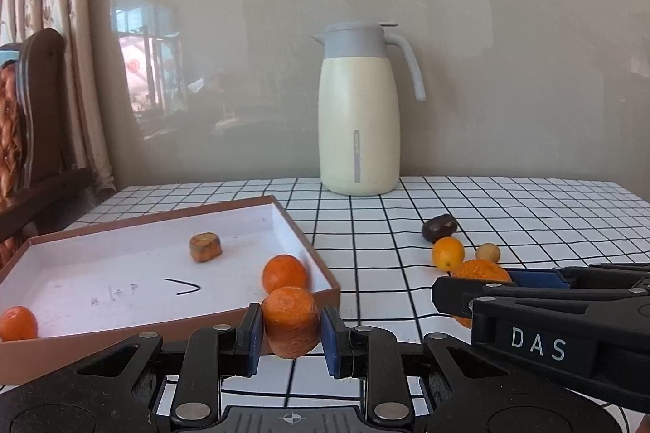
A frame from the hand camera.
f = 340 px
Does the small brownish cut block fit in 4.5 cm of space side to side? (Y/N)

Y.

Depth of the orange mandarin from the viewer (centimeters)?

Roughly 27.4 cm.

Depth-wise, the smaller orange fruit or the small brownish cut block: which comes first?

The smaller orange fruit.

